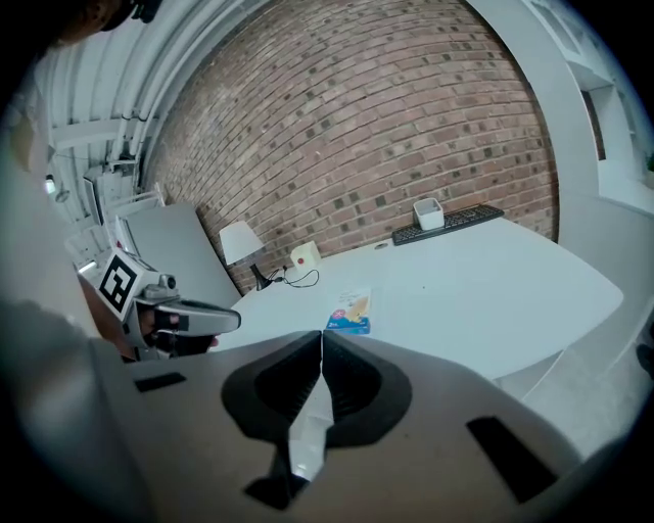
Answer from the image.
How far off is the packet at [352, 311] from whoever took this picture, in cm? ~31.3 cm.
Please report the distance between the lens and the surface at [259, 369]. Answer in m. ~0.052 m.
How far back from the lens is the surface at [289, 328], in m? ~0.381 m.
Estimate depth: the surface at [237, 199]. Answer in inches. ~33.6 in.
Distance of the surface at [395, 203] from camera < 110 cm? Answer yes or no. Yes.
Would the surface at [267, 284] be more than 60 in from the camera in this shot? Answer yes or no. No.
